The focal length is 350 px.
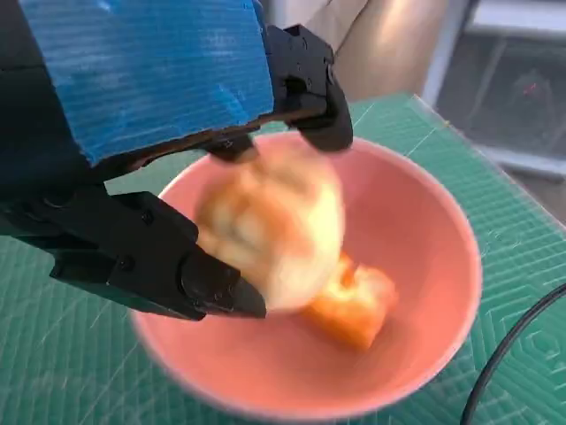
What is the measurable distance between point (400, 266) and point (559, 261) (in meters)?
0.177

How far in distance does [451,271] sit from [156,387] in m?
0.208

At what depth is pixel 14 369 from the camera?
9.72 inches

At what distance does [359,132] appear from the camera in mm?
457

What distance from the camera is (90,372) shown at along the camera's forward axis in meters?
0.245

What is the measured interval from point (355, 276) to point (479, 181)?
251 millimetres

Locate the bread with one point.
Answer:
[270, 227]

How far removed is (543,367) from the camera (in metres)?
0.244

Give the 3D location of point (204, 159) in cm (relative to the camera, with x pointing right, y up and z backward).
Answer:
(-5.3, 3.8, -23.7)

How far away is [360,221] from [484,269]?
0.416 feet

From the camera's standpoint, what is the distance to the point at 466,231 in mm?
202

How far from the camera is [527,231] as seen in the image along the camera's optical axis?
331 millimetres

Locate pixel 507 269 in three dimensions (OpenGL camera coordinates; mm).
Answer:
(197, -48, -301)

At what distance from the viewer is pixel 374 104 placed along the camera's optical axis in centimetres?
50.8

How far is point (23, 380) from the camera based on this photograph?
0.242m

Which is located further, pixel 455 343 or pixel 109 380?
pixel 109 380

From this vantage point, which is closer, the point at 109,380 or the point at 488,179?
the point at 109,380
